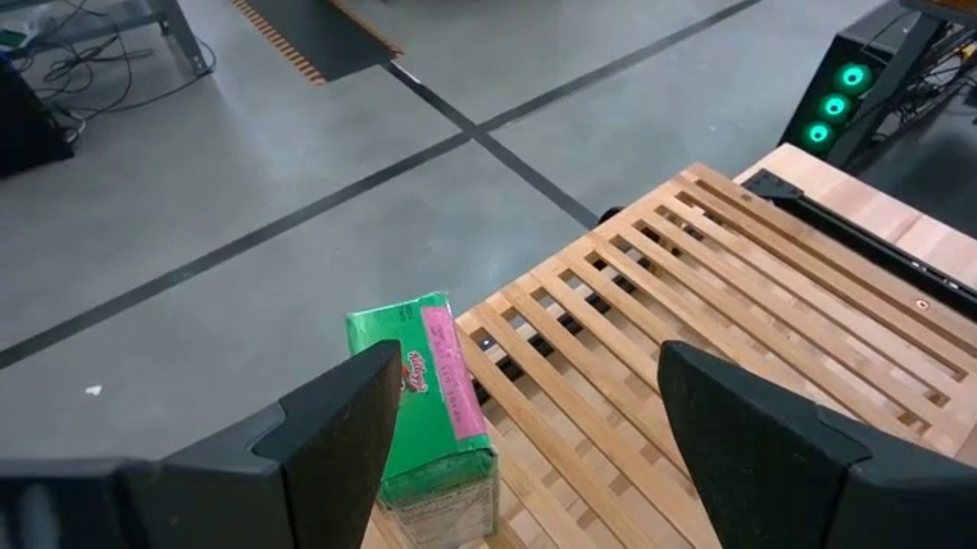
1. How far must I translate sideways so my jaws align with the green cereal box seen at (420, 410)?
left 1.3 inches
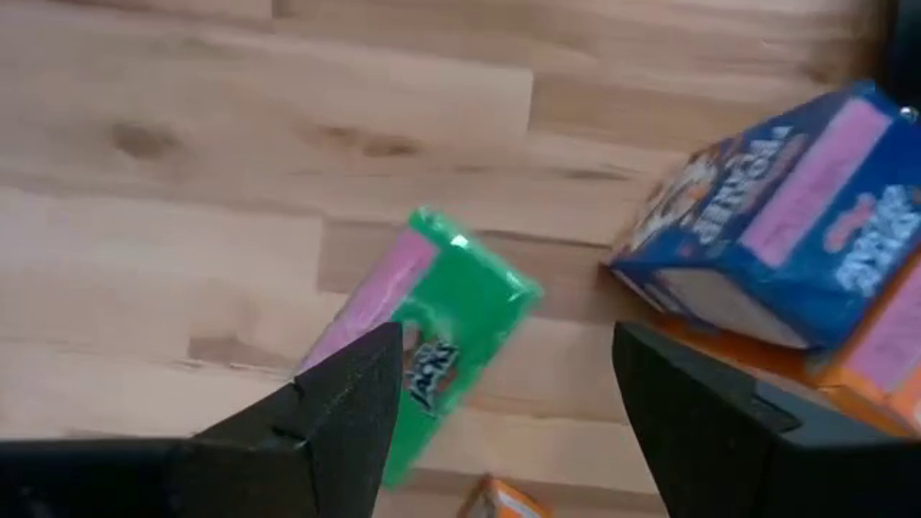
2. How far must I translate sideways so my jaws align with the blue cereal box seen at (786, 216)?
right 3.1 inches
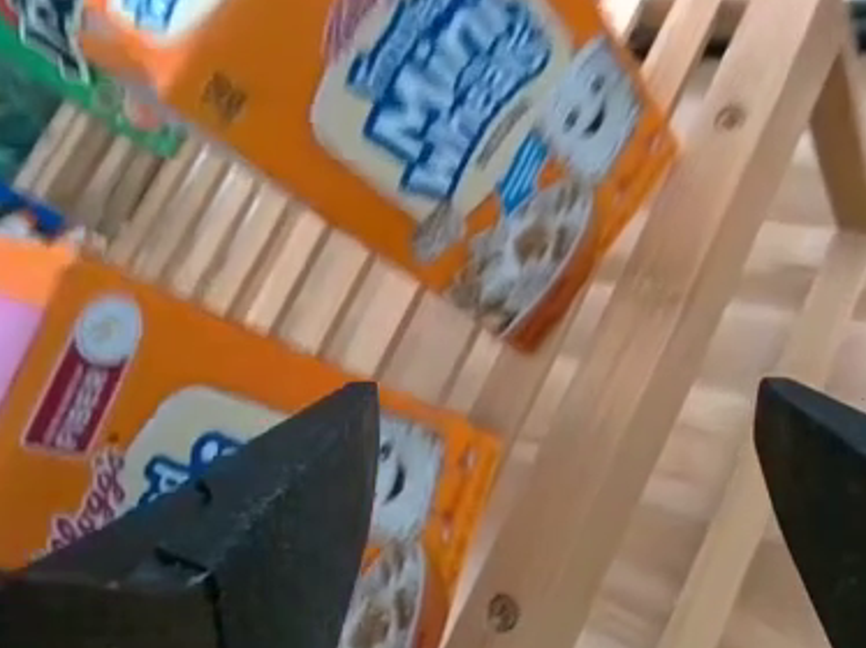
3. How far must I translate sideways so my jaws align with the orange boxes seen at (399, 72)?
left 1.2 inches
